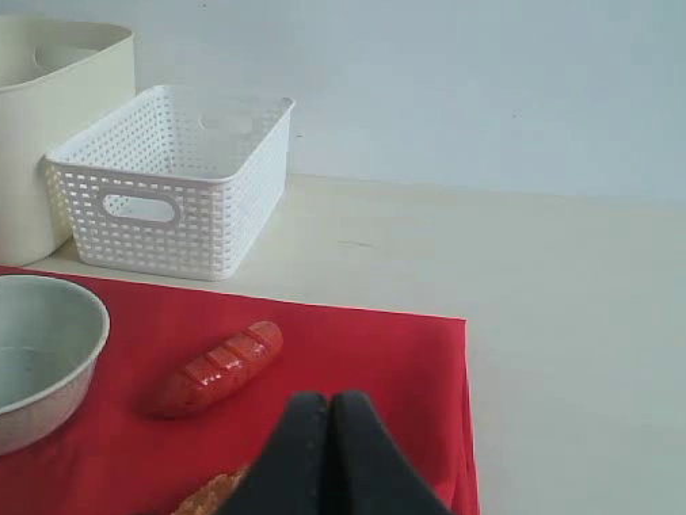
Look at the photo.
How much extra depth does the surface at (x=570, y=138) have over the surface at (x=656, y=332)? 16.3 cm
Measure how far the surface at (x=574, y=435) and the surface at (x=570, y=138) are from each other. 34.4 cm
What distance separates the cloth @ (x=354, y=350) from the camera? 43.1 cm
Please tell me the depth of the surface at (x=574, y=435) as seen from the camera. 39.3 cm
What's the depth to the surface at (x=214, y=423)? 37.8 cm
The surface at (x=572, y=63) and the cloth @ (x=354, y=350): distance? 35.7 cm
